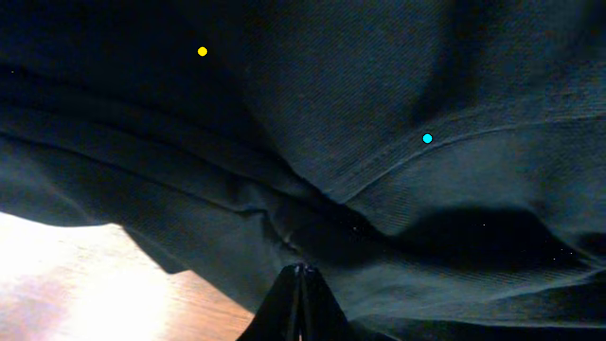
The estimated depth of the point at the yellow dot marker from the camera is 10.5 centimetres.
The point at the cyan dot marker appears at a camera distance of 9.5 centimetres.
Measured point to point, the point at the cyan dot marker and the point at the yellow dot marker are 8.0 centimetres apart.
